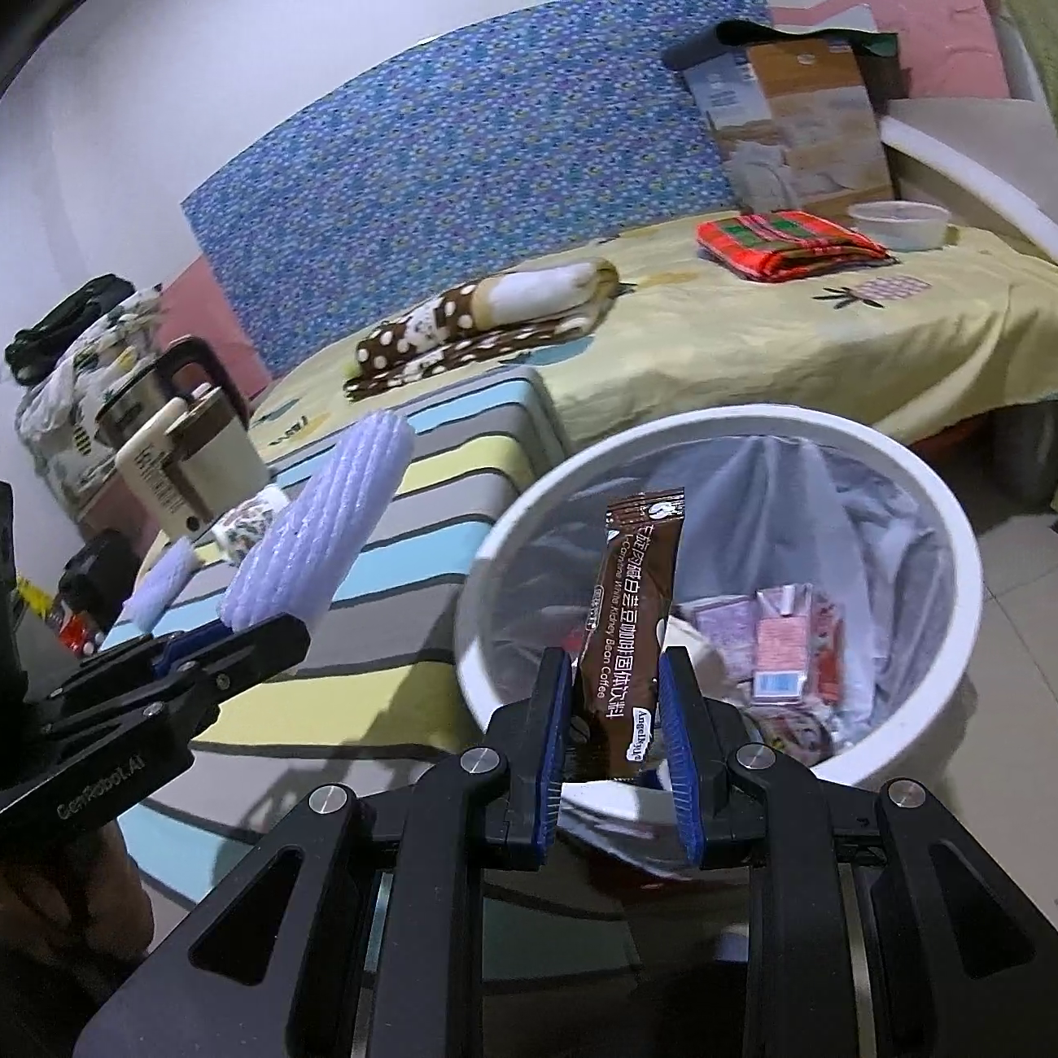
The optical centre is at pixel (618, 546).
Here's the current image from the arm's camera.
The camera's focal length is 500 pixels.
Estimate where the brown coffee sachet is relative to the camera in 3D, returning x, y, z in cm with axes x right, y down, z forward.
(0.8, 2.1, 13.4)
